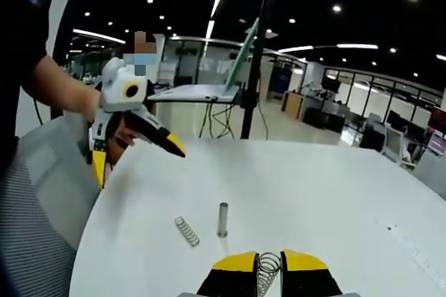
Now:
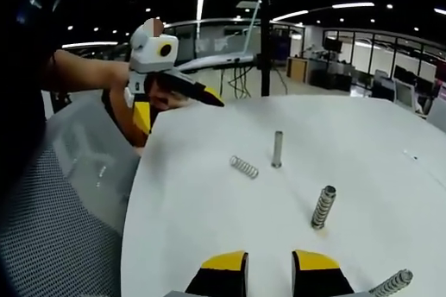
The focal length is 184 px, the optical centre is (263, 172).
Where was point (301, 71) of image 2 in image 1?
[296, 107]
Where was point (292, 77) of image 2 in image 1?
[286, 111]
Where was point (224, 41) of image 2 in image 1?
[228, 64]
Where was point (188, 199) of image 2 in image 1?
[129, 254]
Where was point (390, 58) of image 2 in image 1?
[386, 102]
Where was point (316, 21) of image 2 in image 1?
[319, 58]
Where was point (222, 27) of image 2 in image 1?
[228, 50]
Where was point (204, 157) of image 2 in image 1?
[155, 208]
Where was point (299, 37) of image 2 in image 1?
[300, 72]
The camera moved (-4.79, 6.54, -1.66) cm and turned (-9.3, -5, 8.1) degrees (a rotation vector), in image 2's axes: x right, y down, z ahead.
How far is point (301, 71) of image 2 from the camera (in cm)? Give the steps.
In image 1: (296, 107)
Lens distortion: too large to triangulate
Depth ≈ 469.7 cm
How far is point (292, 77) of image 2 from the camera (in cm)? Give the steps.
In image 1: (286, 111)
Lens distortion: too large to triangulate
Depth ≈ 500.0 cm
